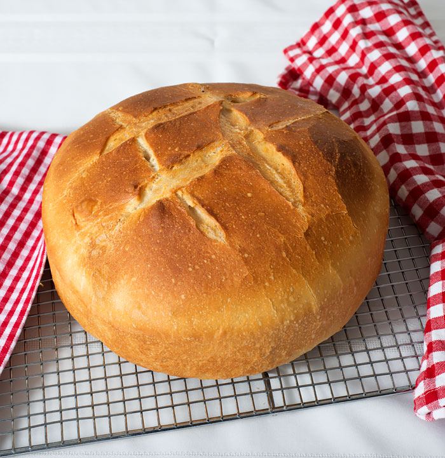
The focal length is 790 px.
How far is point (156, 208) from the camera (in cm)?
55.6
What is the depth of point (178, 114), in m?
0.63
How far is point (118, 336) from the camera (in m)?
0.56
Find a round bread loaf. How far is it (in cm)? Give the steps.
Pixel: (213, 228)
Edge pixels: (45, 235), (386, 220)
Apparent span = sqrt((386 - 45)^2 + (235 - 220)^2) = 341 px
Real span ≈ 24.5 cm
Distance = focal length * real span / apparent span = 790 * 24.5 / 341 = 56.8 cm
